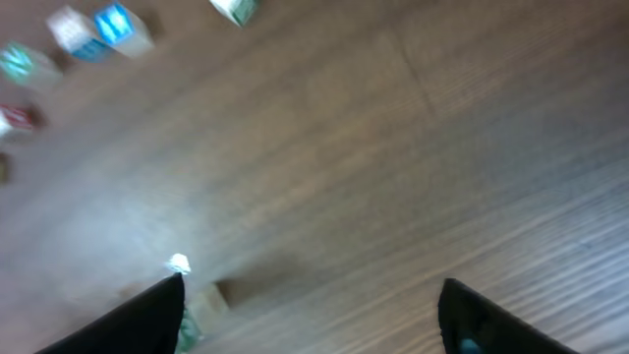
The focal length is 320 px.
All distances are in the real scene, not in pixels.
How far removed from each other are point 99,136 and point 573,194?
46.6 cm

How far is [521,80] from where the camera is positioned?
0.939 feet

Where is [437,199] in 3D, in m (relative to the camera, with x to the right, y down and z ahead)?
(0.117, 0.021, 0.295)

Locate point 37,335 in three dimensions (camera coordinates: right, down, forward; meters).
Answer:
(-0.299, 0.174, 0.345)

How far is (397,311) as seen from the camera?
0.30 meters

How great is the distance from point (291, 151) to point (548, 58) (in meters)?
0.25

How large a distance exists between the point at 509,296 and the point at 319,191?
0.20 m

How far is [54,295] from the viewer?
343 mm

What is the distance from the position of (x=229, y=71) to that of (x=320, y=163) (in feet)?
0.43

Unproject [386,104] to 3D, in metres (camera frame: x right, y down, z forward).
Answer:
(0.071, -0.067, 0.301)

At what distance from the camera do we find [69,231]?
1.121ft

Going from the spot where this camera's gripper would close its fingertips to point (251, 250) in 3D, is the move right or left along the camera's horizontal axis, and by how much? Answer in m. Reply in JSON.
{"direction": "left", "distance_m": 0.060}

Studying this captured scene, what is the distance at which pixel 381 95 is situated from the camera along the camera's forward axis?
0.30 metres

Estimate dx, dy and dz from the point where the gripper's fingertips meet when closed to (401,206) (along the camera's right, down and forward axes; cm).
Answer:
(8.4, -0.6, 20.4)

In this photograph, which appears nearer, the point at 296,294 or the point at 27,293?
the point at 296,294

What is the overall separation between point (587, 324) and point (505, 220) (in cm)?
11.2

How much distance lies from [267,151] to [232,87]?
7.5 cm

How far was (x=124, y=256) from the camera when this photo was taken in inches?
13.12

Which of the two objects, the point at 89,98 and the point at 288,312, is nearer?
the point at 288,312

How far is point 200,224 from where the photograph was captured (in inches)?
12.72

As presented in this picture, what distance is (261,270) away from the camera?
0.32m

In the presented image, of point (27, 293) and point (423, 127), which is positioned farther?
point (27, 293)

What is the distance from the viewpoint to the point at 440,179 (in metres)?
0.29

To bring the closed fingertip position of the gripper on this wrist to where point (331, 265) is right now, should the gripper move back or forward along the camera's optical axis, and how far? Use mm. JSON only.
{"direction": "forward", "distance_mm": 212}

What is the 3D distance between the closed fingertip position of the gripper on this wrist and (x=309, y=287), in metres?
0.23
